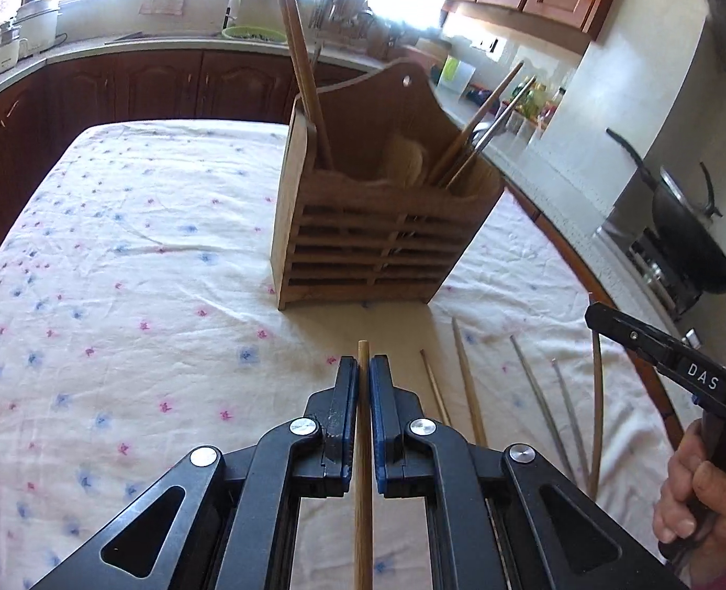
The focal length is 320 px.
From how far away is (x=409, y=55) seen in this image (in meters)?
1.315

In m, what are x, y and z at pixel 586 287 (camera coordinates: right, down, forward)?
(0.381, -0.010, 0.456)

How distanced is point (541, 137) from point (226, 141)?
3.028 feet

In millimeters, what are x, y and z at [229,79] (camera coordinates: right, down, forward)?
(-490, -787, 918)

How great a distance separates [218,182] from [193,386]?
23.8 cm

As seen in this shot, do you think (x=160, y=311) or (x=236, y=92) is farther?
(x=236, y=92)

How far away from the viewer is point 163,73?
0.793 m

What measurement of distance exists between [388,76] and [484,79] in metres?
1.534

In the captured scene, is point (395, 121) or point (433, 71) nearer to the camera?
point (395, 121)

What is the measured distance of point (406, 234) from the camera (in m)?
0.221

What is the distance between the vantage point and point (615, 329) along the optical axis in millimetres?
157

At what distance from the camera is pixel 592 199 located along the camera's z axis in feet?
2.272

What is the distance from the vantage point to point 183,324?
7.92 inches

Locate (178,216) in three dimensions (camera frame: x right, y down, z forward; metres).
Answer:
(-0.176, -0.073, 0.267)

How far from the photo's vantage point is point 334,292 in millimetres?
246

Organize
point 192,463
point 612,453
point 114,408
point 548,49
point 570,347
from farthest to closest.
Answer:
point 548,49 > point 570,347 > point 612,453 > point 114,408 > point 192,463

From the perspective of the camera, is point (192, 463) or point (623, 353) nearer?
point (192, 463)

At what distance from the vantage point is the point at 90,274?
19.2 centimetres

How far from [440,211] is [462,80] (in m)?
1.190

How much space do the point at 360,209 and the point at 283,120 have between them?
1174 millimetres

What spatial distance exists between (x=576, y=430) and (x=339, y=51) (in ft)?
5.242

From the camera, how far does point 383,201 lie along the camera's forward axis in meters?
0.191

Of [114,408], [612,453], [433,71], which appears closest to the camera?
[114,408]
